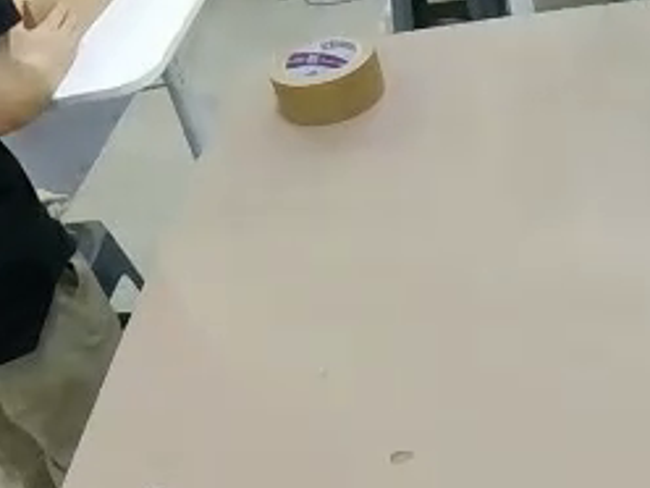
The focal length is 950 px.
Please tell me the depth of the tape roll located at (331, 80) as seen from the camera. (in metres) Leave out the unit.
0.894
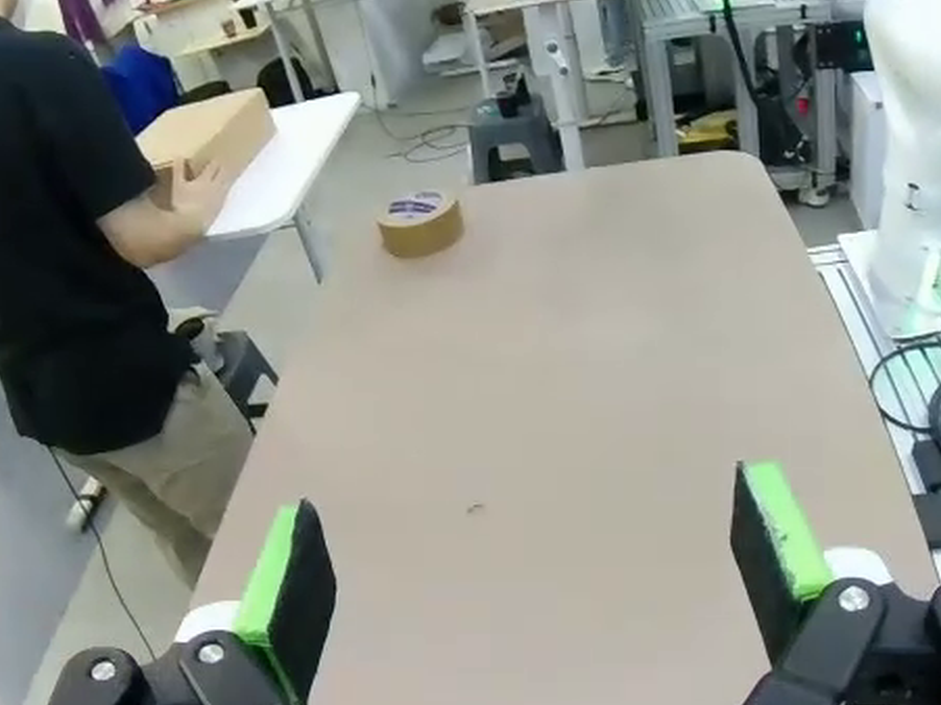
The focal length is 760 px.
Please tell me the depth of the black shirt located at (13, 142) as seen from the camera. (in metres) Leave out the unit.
0.744
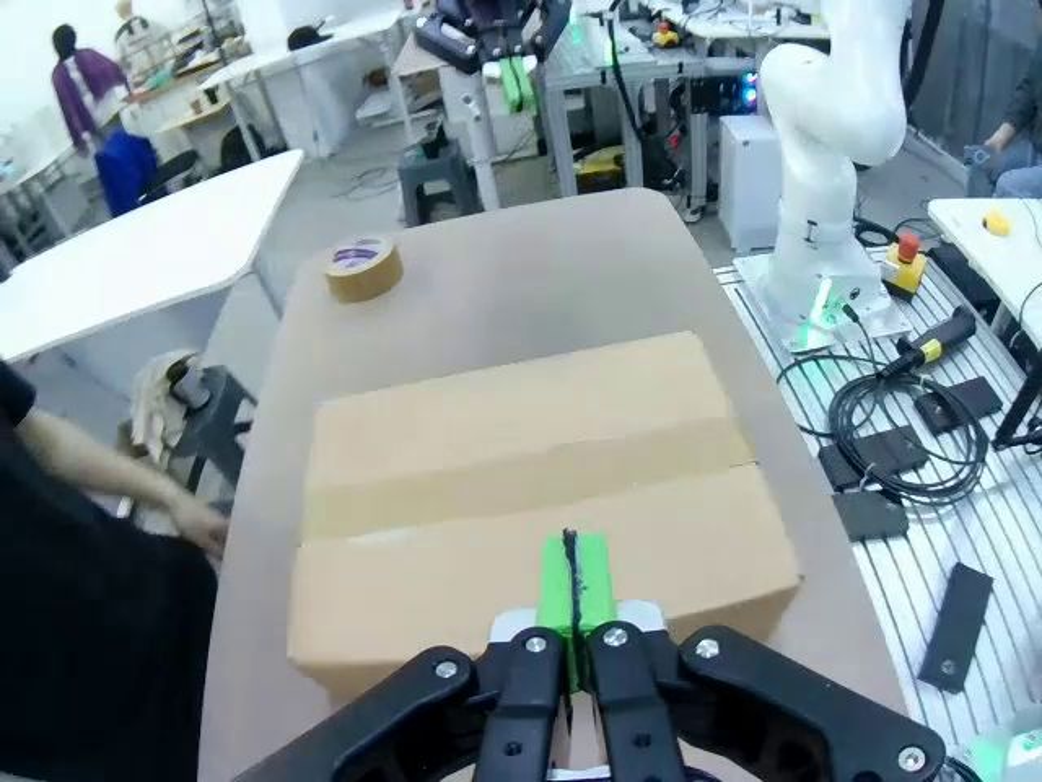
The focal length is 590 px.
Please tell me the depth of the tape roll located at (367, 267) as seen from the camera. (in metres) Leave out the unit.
0.754
